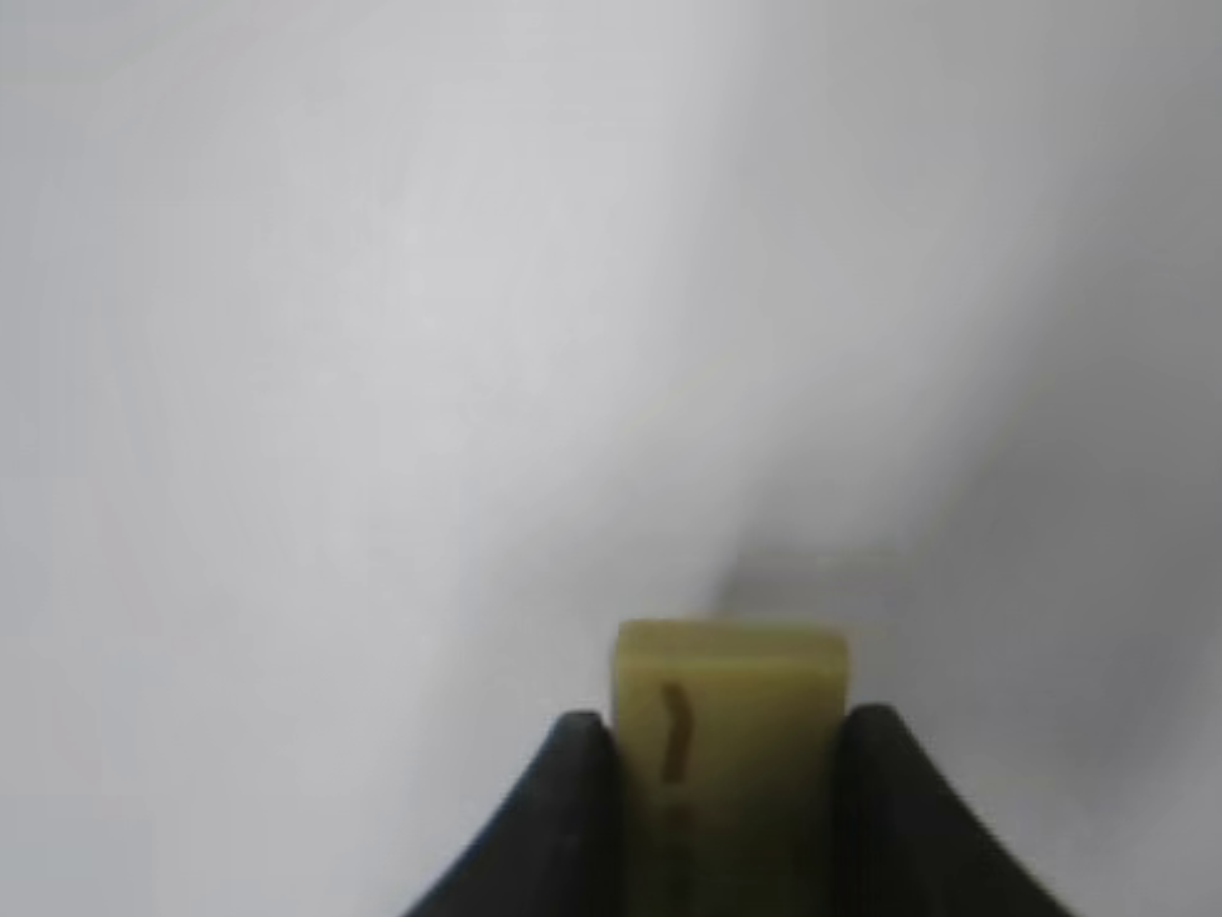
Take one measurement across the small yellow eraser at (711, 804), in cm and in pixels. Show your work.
Real size ≈ 1.8 cm
Edges: (627, 801), (828, 809)
Apparent size = √((828 − 627)² + (809 − 801)²) = 201 px
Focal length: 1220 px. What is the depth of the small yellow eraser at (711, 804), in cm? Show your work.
Depth = focal length × real size / apparent size = 1220 × 1.8 / 201 = 10.9 cm
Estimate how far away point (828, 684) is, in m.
0.105
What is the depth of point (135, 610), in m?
0.149
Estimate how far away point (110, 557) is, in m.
0.147
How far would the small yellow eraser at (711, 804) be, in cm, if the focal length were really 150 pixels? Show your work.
Depth = focal length × real size / apparent size = 150 × 1.8 / 201 = 1.3 cm
